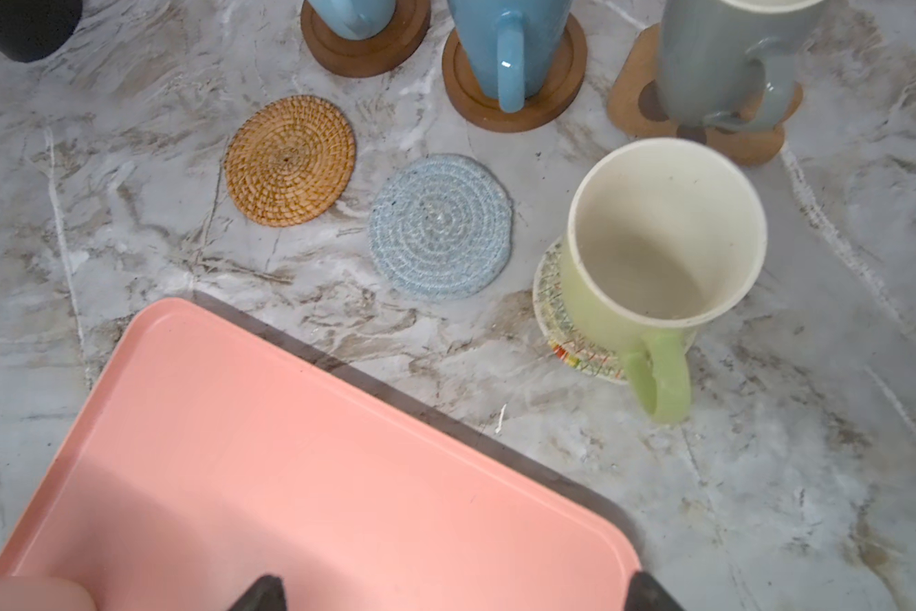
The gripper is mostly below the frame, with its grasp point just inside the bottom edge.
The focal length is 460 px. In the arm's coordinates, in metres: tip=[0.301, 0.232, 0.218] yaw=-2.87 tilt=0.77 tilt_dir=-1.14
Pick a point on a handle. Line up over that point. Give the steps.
Handle: pixel (512, 21)
Where the gripper would land: (500, 523)
Gap right in the picture: about 0.021 m
Gap up in the picture: about 0.247 m
Picture right, in the arm's axes = (cos(yaw), sin(yaw)) = (cos(-2.87), sin(-2.87)) = (-0.963, -0.268)
Picture up, in the arm's axes = (-sin(yaw), cos(yaw)) = (0.268, -0.963)
Move = gap right * picture right + gap up * picture up = 0.021 * (-0.963, -0.268) + 0.247 * (0.268, -0.963) = (0.046, -0.243) m
Target = tip + move = (0.301, 0.232) + (0.046, -0.243) = (0.347, -0.011) m
Length of the move = sqrt(0.046^2 + (-0.243)^2) = 0.247 m
Lined up already (within 0.02 m)? 0.247 >= 0.02, so no
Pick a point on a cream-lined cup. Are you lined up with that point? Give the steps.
Cream-lined cup: pixel (672, 216)
Where the gripper would land: (500, 523)
Gap right in the picture: about 0.098 m
Gap up in the picture: about 0.145 m
Picture right, in the arm's axes = (cos(yaw), sin(yaw)) = (cos(-2.87), sin(-2.87)) = (-0.963, -0.268)
Picture up, in the arm's axes = (-sin(yaw), cos(yaw)) = (0.268, -0.963)
Move = gap right * picture right + gap up * picture up = 0.098 * (-0.963, -0.268) + 0.145 * (0.268, -0.963) = (-0.056, -0.166) m
Target = tip + move = (0.301, 0.232) + (-0.056, -0.166) = (0.245, 0.066) m
Length of the move = sqrt((-0.056)^2 + (-0.166)^2) = 0.175 m
Lined up (within 0.02 m)? 0.175 >= 0.02, so no
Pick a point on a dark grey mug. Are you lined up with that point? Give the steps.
Dark grey mug: pixel (723, 67)
Where the gripper would land: (500, 523)
Gap right in the picture: about 0.136 m
Gap up in the picture: about 0.227 m
Picture right, in the arm's axes = (cos(yaw), sin(yaw)) = (cos(-2.87), sin(-2.87)) = (-0.963, -0.268)
Picture up, in the arm's axes = (-sin(yaw), cos(yaw)) = (0.268, -0.963)
Move = gap right * picture right + gap up * picture up = 0.136 * (-0.963, -0.268) + 0.227 * (0.268, -0.963) = (-0.070, -0.255) m
Target = tip + move = (0.301, 0.232) + (-0.070, -0.255) = (0.231, -0.023) m
Length of the move = sqrt((-0.070)^2 + (-0.255)^2) = 0.264 m
Lined up (within 0.02 m)? 0.264 >= 0.02, so no
